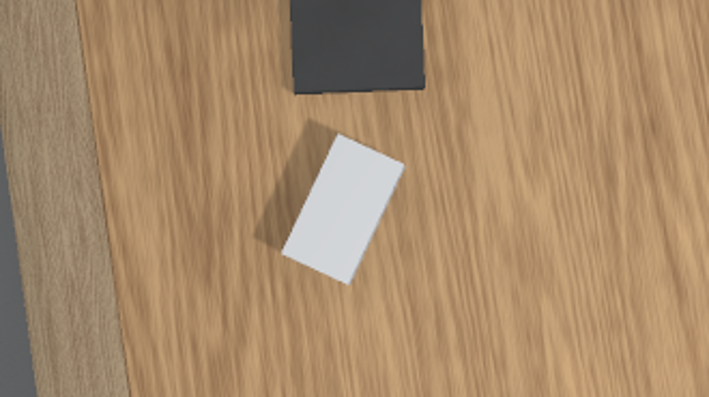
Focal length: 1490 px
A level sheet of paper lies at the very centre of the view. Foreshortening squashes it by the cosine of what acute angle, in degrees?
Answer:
5 degrees.
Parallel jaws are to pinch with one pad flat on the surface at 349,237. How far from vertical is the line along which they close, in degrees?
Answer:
0 degrees.
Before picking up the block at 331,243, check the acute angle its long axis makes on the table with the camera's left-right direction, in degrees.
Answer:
65 degrees.
